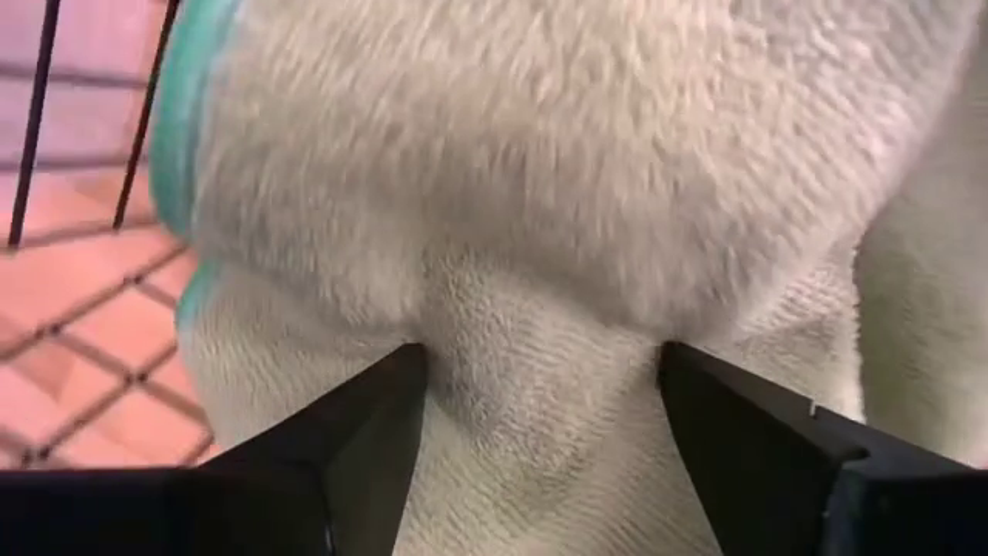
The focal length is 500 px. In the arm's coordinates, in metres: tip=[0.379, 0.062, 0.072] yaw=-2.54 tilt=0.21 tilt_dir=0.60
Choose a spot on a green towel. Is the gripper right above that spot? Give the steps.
Green towel: at (534, 334)
Spot straight below the gripper: (552, 364)
Gap right in the image ≈ -0.003 m
Gap up in the image ≈ 0.009 m
Image right, in the arm's axes = (cos(yaw), sin(yaw)) = (cos(-2.54), sin(-2.54)) = (-0.824, -0.566)
Image up, in the arm's axes = (-sin(yaw), cos(yaw)) = (0.566, -0.824)
Move = gap right * image right + gap up * image up = -0.003 * (-0.824, -0.566) + 0.009 * (0.566, -0.824) = (0.008, -0.006) m
Target = tip + move = (0.379, 0.062) + (0.008, -0.006) = (0.387, 0.056) m
Length of the move = sqrt(0.008^2 + (-0.006)^2) = 0.010 m
Lined up (within 0.02 m)? 0.010 < 0.02, so yes
